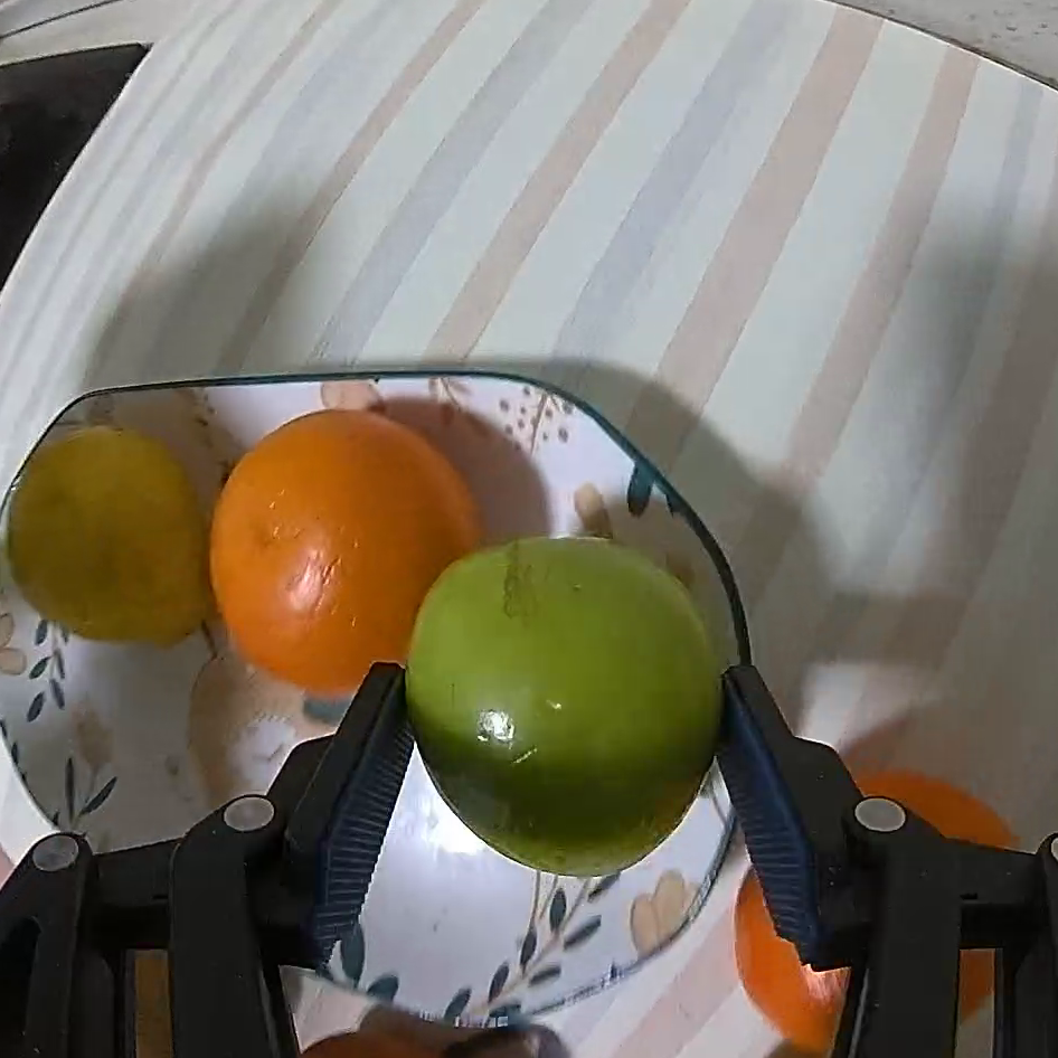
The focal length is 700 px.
* **the green apple grasp width (inches):** 2
* **far object the green apple vs the floral plate:** floral plate
